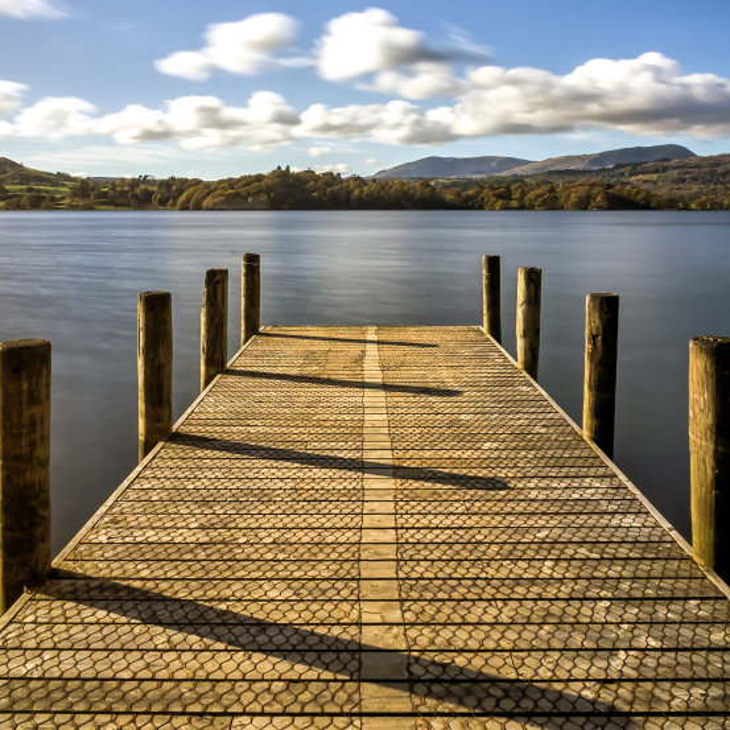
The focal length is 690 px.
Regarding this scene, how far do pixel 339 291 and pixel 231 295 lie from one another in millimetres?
4817

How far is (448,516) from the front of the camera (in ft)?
16.4

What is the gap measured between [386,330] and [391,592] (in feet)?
28.7

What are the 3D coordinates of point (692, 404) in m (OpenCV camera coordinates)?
(2.28, 0.28, 4.81)

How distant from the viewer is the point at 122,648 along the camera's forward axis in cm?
354

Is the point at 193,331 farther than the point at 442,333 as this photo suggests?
Yes

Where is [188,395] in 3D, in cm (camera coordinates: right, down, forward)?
(-357, 61, 1404)

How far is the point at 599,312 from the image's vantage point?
7.03 metres

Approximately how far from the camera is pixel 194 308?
982 inches

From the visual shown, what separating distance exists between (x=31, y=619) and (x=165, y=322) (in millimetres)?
3572

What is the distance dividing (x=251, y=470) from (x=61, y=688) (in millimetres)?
2733

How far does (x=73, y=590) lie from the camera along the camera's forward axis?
13.5 feet

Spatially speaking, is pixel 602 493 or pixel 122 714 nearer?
pixel 122 714

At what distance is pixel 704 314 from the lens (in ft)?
79.5

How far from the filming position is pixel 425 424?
7088mm

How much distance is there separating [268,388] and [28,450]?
4.27m

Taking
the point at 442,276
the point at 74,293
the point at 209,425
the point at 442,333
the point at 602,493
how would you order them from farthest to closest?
the point at 442,276
the point at 74,293
the point at 442,333
the point at 209,425
the point at 602,493

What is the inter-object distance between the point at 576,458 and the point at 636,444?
19.0ft

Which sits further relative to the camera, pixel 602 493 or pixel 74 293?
pixel 74 293

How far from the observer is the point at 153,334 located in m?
6.80

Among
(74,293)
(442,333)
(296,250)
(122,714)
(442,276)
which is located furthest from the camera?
(296,250)

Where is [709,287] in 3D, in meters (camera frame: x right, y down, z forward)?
(15.77, -3.57, 31.49)

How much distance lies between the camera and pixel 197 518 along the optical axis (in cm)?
499
